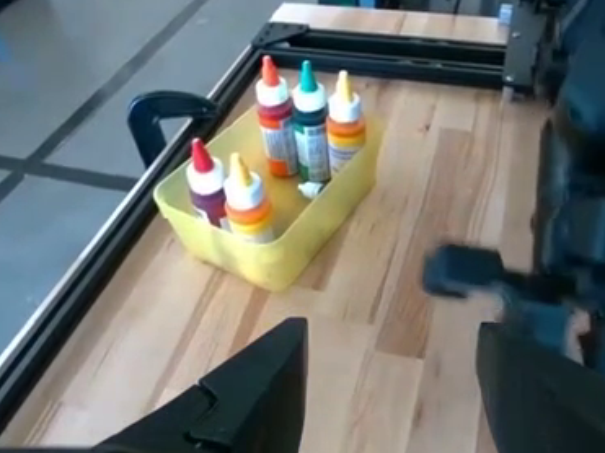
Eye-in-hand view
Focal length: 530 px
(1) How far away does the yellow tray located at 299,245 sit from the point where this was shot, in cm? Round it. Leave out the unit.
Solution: 43
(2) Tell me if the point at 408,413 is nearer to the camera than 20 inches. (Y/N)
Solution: Y.
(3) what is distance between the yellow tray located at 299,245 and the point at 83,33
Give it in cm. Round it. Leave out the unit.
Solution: 292
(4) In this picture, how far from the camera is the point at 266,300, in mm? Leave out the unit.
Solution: 439
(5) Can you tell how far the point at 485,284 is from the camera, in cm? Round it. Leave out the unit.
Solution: 29
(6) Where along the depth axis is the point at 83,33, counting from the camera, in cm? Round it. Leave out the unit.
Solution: 292
